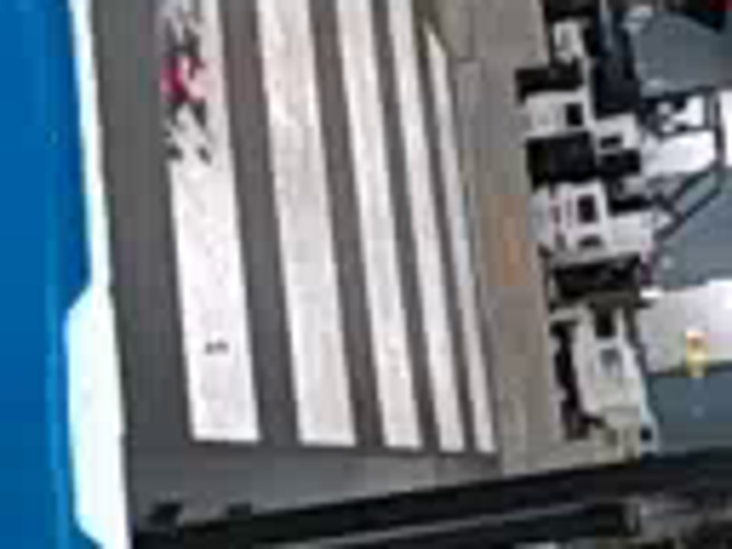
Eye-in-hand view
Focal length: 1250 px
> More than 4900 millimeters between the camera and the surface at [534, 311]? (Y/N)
Y
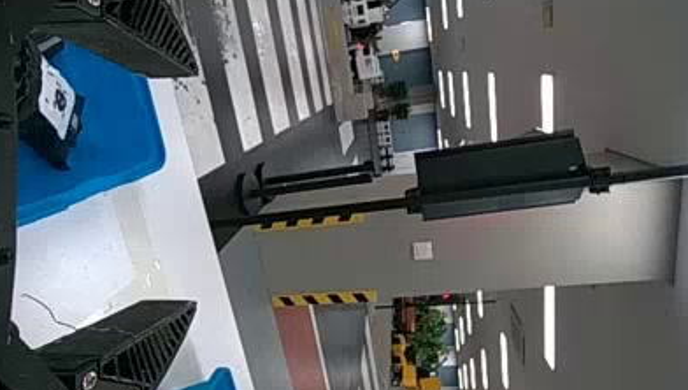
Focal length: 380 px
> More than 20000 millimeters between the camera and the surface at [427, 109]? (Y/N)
N
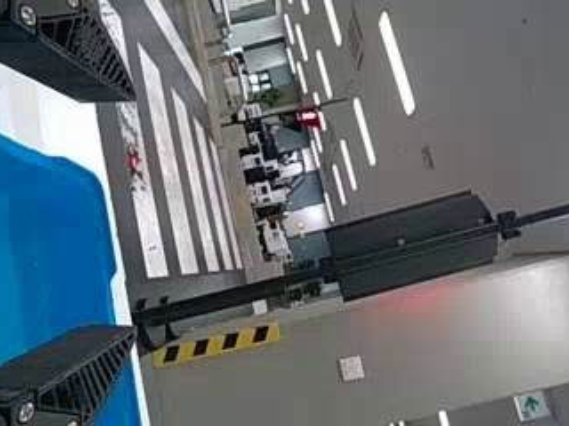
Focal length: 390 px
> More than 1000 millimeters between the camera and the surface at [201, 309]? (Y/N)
Y
